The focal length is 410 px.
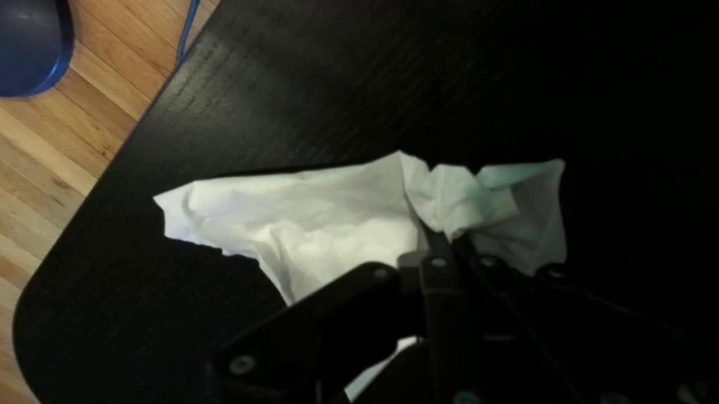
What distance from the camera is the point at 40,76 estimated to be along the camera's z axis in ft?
2.893

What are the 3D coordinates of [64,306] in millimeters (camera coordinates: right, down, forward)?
(-152, 53, 210)

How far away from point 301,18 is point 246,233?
9.0 centimetres

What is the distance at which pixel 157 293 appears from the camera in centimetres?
20.5

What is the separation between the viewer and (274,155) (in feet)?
0.577

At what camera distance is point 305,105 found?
0.550ft

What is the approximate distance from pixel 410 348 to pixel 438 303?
0.041 ft

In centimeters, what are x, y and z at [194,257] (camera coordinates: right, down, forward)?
(-8.0, 2.6, 19.6)

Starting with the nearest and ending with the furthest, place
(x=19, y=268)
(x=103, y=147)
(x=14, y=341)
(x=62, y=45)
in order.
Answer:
1. (x=14, y=341)
2. (x=62, y=45)
3. (x=103, y=147)
4. (x=19, y=268)

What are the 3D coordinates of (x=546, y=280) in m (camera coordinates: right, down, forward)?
(0.052, 0.022, 0.118)

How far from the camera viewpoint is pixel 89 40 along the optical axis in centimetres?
88.0

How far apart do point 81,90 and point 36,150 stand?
0.204 metres

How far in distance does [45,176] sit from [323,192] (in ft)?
3.696

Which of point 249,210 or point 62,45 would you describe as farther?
point 62,45

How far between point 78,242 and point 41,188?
1053mm

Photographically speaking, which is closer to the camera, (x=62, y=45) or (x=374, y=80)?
(x=374, y=80)

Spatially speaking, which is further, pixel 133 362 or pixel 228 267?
pixel 133 362

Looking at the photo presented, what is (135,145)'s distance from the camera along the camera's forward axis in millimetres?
178

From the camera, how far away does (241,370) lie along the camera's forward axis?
0.275ft

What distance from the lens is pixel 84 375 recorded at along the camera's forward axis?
22.7cm

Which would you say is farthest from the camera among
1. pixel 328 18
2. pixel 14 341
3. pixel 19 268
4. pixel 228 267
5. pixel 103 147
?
pixel 19 268

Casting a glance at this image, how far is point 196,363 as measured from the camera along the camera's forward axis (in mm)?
220

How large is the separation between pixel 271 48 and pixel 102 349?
0.597ft
